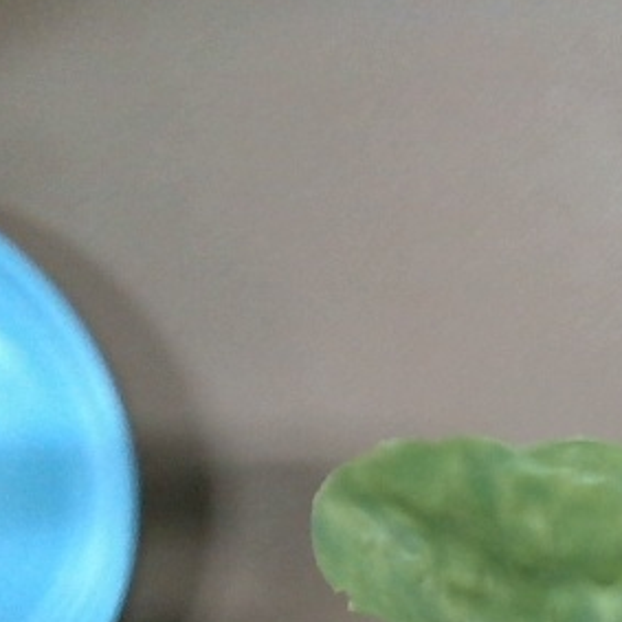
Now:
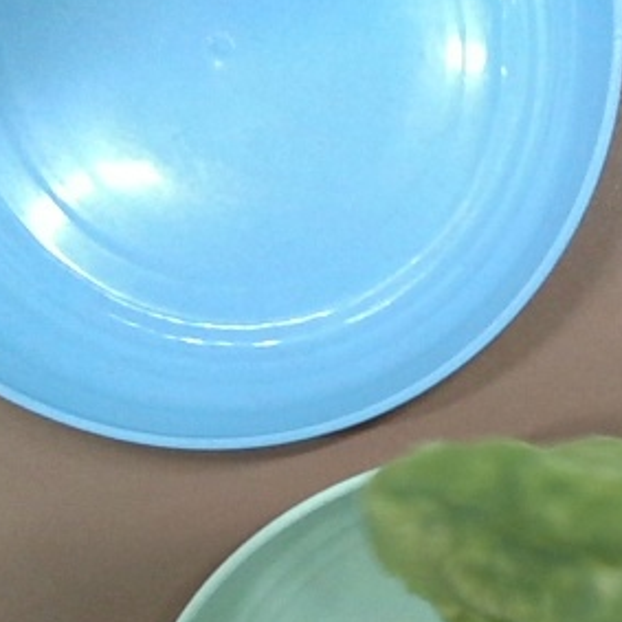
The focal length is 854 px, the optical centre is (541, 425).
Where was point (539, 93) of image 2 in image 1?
[76, 584]
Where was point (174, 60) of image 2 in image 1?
out of view
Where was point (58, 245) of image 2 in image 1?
out of view
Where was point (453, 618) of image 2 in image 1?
moved
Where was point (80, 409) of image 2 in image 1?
out of view
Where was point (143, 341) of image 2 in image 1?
out of view
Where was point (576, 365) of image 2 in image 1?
out of view
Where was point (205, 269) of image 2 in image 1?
out of view
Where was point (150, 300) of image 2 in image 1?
out of view
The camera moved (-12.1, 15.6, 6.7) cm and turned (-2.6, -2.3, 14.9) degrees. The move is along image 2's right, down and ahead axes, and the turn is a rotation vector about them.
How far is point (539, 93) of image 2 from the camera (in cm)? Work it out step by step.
Same point in image 1: (76, 584)
Lens distortion: small
With the camera's turn undone = (76, 584) rotated by (2.6, 2.3, -14.9) degrees = (173, 648)
Disparity in y = 648 - 93 = 555 px
Pixels from centre = 648 - 425 = 223 px
Depth = (focal length * move down - pixels from centre * move ahead) / disparity = (854 * 15.6 - 223 * 6.7) / 555 = (13322.4 - 1494.1) / 555 = 11828.3 / 555 = 21.3 cm
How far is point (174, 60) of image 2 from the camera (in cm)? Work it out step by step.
Same point in image 1: out of view, so can't triangulate
Depth: about 21.9 cm
